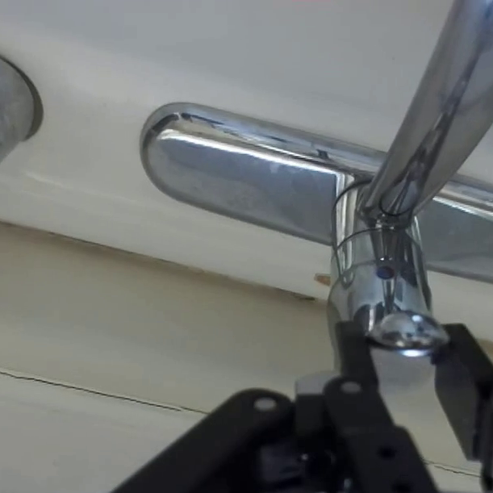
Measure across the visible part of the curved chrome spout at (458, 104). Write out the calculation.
Actual span ≈ 2.7 cm
Endpoints: (421, 80), (490, 125)
Apparent span = √((490 − 421)² + (125 − 80)²) = 82 px
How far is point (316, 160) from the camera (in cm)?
31.1
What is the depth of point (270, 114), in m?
0.304
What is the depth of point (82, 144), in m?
0.318
